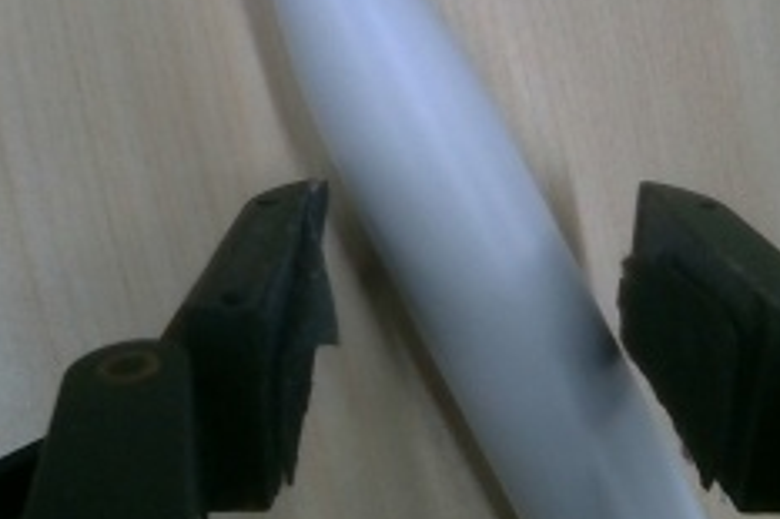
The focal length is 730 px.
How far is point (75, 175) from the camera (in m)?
0.111
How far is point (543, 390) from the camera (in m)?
0.090
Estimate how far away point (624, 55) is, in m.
0.122
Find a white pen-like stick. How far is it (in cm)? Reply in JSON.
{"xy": [466, 242], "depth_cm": 8.9}
